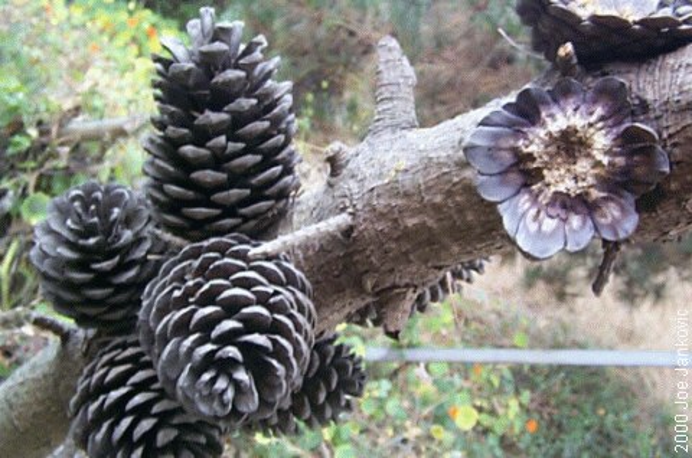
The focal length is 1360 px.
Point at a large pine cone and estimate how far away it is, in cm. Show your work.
Position in the image: (219, 134)
Opposite edges: (211, 10), (219, 235)
Size in pixels = sqrt((219 - 211)^2 + (235 - 10)^2) = 225 px
True size ≈ 11.0 cm
Depth = focal length * true size / size in pixels = 1360 * 11.0 / 225 = 66.5 cm
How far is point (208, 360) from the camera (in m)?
0.598
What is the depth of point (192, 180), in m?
0.664
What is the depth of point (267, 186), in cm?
67.5
